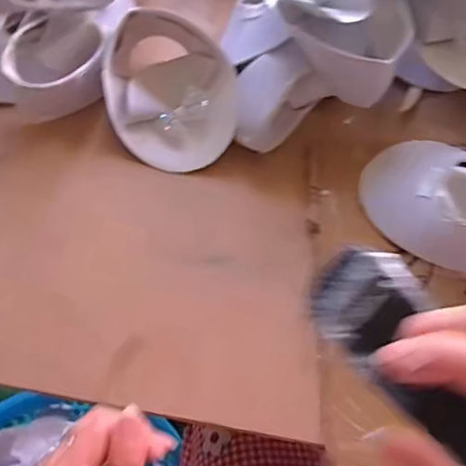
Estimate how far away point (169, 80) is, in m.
0.472
